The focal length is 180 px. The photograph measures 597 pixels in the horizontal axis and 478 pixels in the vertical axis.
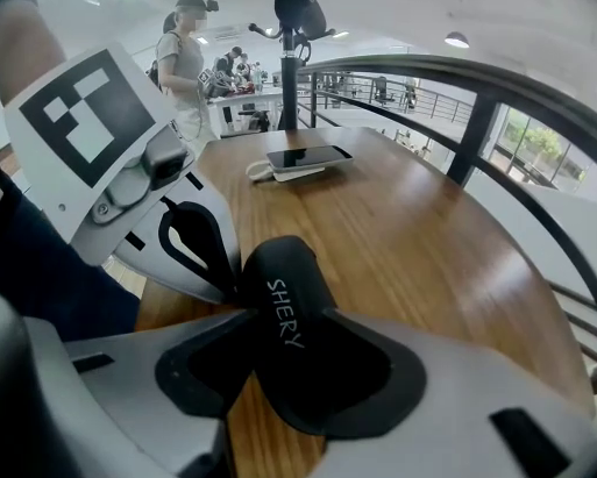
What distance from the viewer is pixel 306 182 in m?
0.318

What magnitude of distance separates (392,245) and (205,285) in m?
0.224

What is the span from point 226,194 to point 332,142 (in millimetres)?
355

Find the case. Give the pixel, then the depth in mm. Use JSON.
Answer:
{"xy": [301, 345], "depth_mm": 104}

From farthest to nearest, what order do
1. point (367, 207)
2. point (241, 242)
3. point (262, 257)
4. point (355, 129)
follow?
point (355, 129)
point (367, 207)
point (241, 242)
point (262, 257)

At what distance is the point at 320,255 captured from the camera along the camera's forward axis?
212mm

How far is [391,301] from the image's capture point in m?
0.174

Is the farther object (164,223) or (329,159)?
(329,159)

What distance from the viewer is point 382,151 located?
1.428ft

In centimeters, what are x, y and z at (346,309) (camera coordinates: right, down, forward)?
(4.8, 7.1, 16.9)

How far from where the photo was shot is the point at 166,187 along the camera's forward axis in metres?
0.099

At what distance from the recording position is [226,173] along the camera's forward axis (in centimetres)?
34.6

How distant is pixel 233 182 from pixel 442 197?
429 mm

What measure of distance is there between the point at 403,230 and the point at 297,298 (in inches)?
8.07

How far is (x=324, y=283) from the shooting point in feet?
0.430

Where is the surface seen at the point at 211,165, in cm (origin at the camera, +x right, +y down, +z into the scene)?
(-21.4, -17.9, 37.7)

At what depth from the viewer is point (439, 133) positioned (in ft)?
1.398

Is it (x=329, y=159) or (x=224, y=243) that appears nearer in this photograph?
(x=224, y=243)
